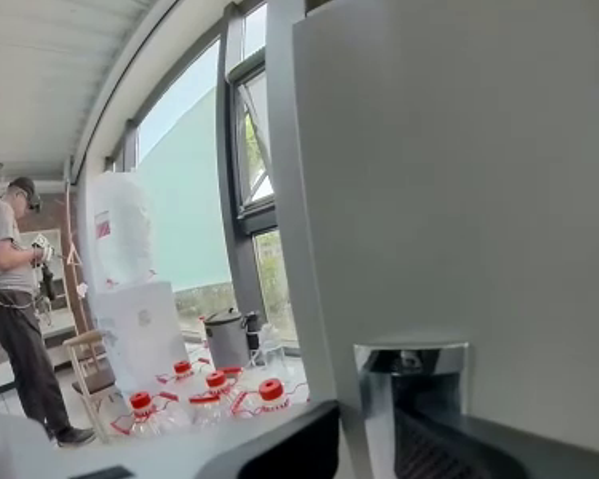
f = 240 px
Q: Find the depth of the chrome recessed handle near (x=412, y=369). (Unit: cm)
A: 7.1 centimeters, roughly.
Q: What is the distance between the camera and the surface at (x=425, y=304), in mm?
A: It's 81 millimeters away.
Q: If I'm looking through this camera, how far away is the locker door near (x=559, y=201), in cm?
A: Roughly 5.5 centimeters.
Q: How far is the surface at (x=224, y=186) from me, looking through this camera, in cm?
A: It's 130.1 centimeters away.
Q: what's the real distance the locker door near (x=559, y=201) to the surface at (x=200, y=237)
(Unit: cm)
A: About 176.9 centimeters, straight-line.
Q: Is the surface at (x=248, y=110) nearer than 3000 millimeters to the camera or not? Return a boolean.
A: true
